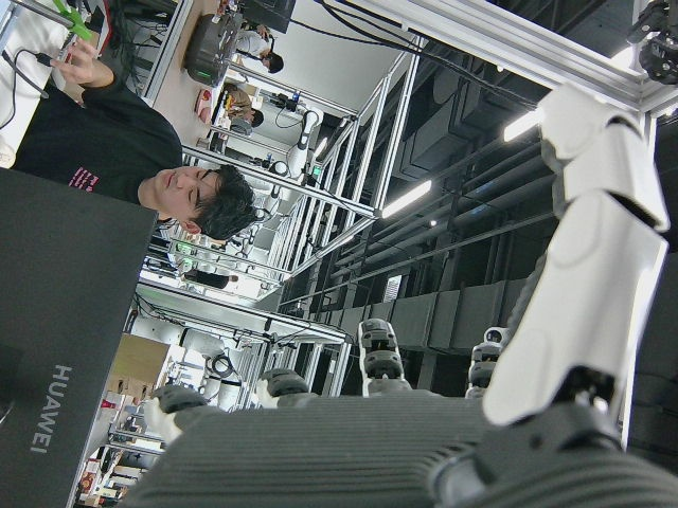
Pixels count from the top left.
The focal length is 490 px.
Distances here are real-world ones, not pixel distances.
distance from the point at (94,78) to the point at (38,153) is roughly 24.3 cm
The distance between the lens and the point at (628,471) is 6.4 cm.
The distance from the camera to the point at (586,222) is 8.3 cm.
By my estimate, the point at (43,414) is 57.6 cm from the camera.
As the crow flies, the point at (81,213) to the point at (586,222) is 64.4 cm.
